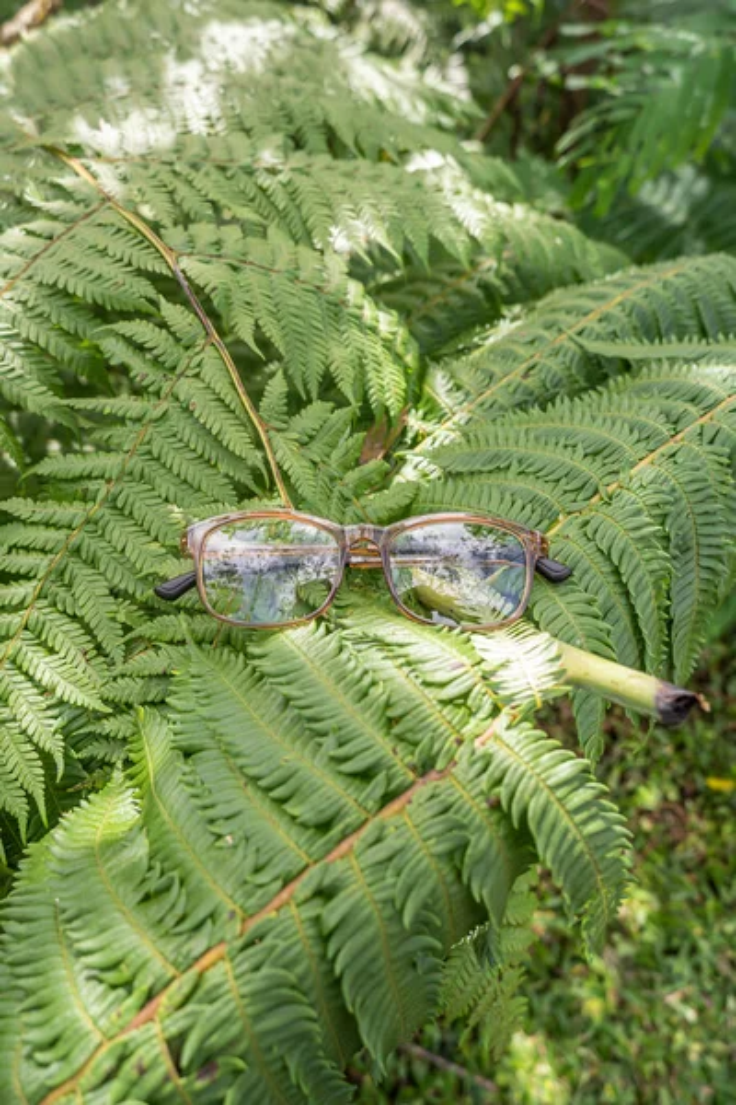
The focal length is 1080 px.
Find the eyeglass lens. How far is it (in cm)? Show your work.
Pixel: (269, 569)
Opposite edges: (203, 575), (339, 564)
Span in the image = √((339 - 203)² + (575 - 564)²) = 136 px
True span ≈ 5.2 cm
Depth = focal length × true span / span in the image = 1080 × 5.2 / 136 = 41.3 cm
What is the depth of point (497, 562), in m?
0.41
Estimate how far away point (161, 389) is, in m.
0.46
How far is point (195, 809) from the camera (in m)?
0.35
